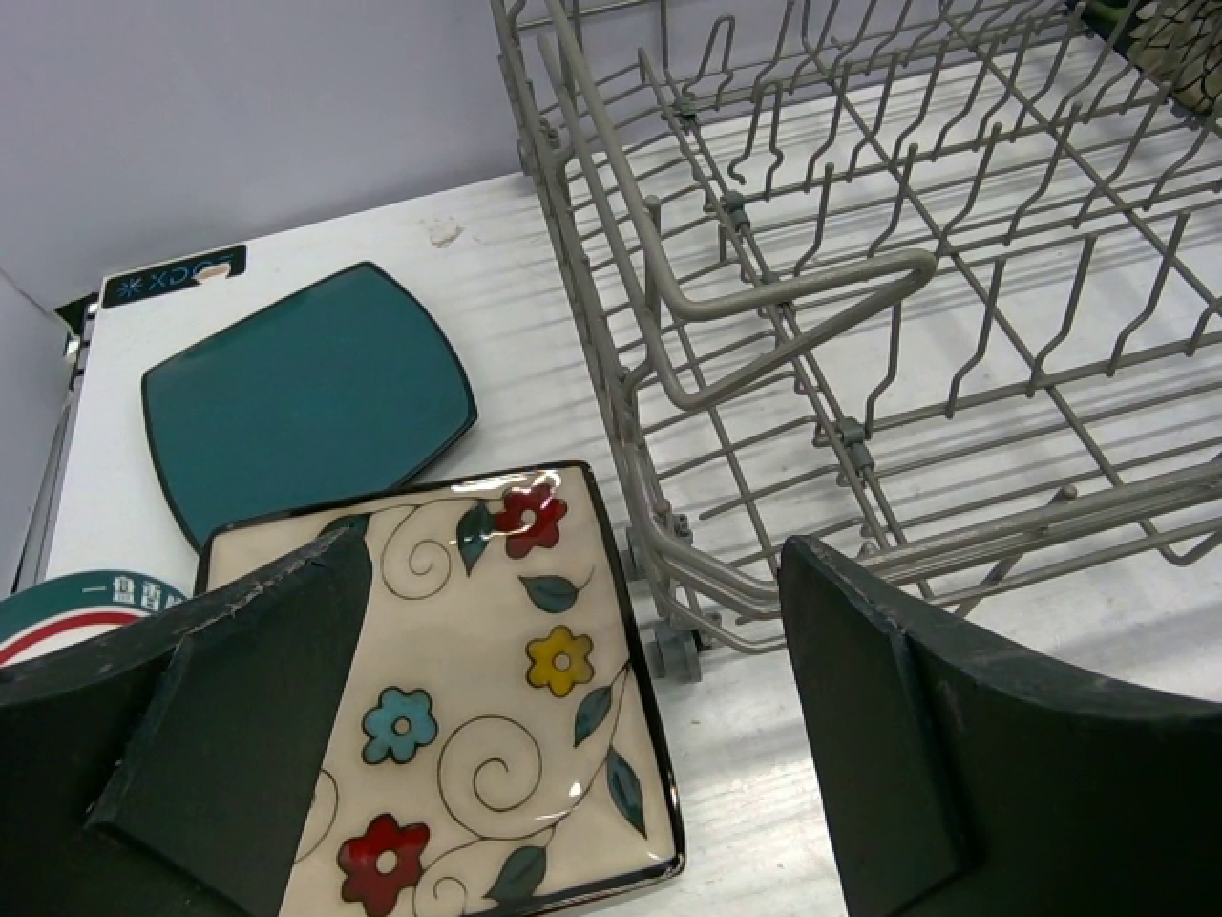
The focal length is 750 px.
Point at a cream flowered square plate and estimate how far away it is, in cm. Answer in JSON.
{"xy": [493, 782], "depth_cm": 32.8}
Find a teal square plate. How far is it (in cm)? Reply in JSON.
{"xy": [325, 400], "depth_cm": 45.5}
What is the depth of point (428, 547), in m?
0.386
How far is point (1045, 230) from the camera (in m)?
0.466
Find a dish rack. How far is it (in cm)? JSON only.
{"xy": [951, 266], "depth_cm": 46.3}
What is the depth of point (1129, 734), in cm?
5.0
